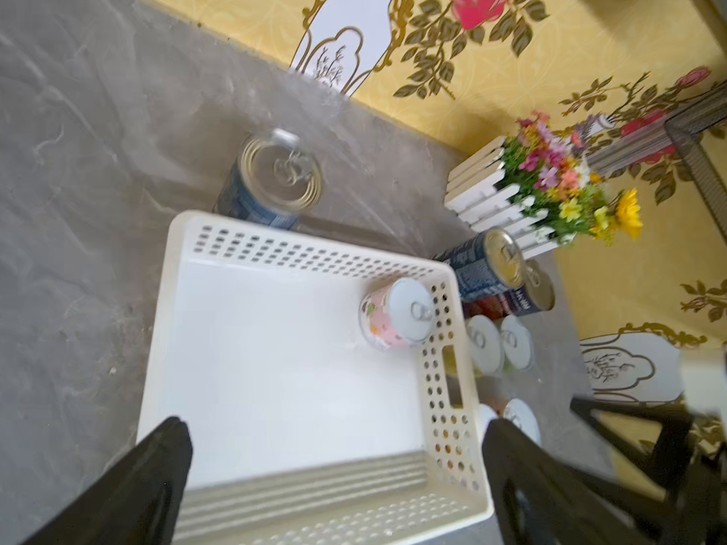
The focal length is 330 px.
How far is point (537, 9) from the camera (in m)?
0.480
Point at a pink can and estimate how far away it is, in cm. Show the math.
Pixel: (396, 309)
Edge pixels: (360, 325), (433, 304)
Span in pixels = √((433 − 360)² + (325 − 304)²) = 76 px
Real span ≈ 9.4 cm
Depth = focal length × real span ÷ span in pixels = 330 × 9.4 ÷ 76 = 40.8 cm
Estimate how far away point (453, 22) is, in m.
0.494
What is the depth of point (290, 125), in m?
0.486
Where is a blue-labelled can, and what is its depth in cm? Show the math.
Pixel: (272, 187)
Edge pixels: (257, 222), (296, 136)
Span in pixels = √((296 − 257)² + (222 − 136)²) = 94 px
Real span ≈ 9.2 cm
Depth = focal length × real span ÷ span in pixels = 330 × 9.2 ÷ 94 = 32.3 cm
